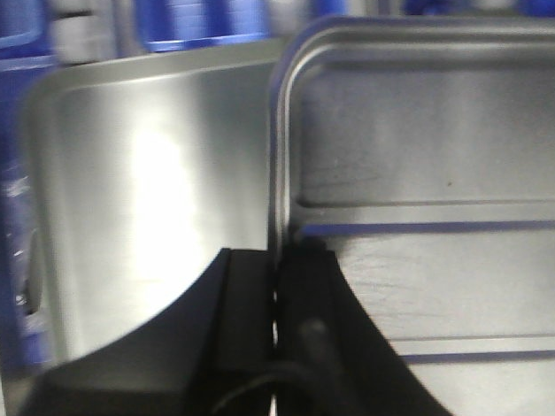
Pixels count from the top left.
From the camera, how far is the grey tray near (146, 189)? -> 11.2 inches
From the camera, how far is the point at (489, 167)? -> 5.1 inches
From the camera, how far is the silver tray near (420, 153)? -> 5.0 inches
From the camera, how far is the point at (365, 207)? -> 5.1 inches
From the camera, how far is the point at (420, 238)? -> 5.3 inches
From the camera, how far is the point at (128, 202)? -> 11.2 inches
